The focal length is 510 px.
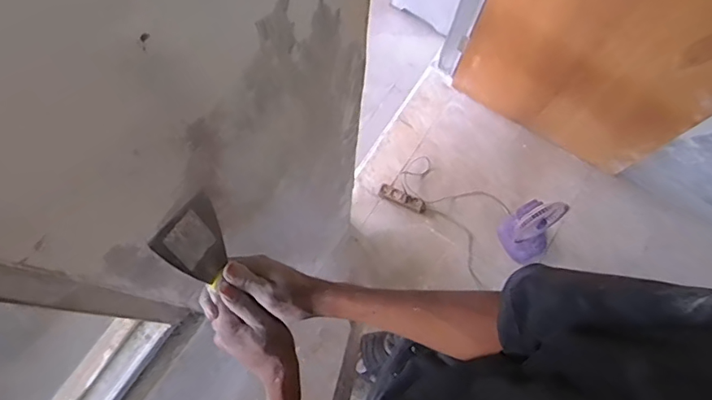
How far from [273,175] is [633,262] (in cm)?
171.6

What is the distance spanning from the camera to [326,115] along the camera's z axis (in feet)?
2.34

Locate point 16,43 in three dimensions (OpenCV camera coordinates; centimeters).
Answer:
(-15.1, -7.0, 22.8)

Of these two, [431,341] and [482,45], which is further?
[482,45]

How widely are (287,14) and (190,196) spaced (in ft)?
0.60

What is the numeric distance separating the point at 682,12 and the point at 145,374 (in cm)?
129.6

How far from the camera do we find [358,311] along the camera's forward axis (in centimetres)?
53.8

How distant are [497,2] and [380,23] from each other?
0.59 metres

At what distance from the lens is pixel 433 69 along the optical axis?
6.270ft

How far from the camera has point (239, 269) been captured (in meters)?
0.52

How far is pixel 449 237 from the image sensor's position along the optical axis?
1.74m

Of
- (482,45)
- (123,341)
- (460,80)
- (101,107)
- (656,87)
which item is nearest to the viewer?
(101,107)

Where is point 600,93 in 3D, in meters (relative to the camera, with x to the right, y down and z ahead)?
(0.724, -0.315, 1.519)

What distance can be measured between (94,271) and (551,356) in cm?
35.5

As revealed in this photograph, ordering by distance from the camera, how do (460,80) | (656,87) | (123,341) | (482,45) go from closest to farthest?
(123,341), (656,87), (482,45), (460,80)

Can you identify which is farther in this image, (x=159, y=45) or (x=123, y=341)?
(x=123, y=341)

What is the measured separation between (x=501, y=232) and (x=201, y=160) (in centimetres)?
147.0

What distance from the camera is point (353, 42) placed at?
628 mm

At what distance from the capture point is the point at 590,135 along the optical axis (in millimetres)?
1689

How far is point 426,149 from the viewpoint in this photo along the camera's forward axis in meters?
1.84

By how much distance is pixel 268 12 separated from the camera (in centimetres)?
40.5

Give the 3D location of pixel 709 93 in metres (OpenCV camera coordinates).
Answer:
(0.887, -0.268, 1.283)

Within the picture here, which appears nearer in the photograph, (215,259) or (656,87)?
(215,259)
